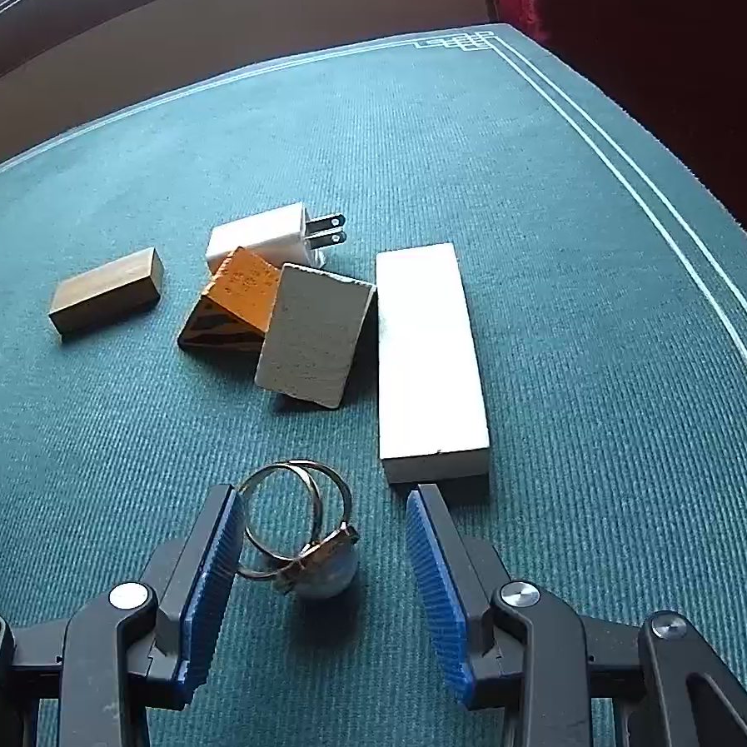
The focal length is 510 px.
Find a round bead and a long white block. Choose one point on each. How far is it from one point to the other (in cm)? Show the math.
Round bead: pixel (319, 575), depth: about 11.6 cm
Long white block: pixel (430, 354), depth: about 15.3 cm
Offset in the image plane: about 6.3 cm
Depth offset = 15.3 - 11.6 = 3.7 cm
Straight-line distance = sqrt(offset in the image plane^2 + depth offset^2) = sqrt(6.3^2 + 3.7^2) = 7.3 cm
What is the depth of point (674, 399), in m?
0.135
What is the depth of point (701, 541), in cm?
10.5
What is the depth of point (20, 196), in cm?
42.3
